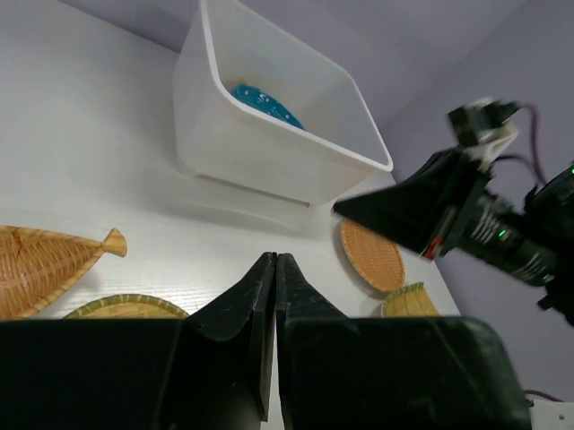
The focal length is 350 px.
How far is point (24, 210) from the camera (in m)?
0.355
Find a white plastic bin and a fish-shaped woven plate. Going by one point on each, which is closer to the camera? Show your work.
White plastic bin: pixel (230, 142), depth ≈ 46.1 cm
Fish-shaped woven plate: pixel (42, 262), depth ≈ 32.1 cm
Compare the depths: 32.1 < 46.1
Answer: fish-shaped woven plate
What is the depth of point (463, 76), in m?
0.909
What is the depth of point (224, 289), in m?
0.456
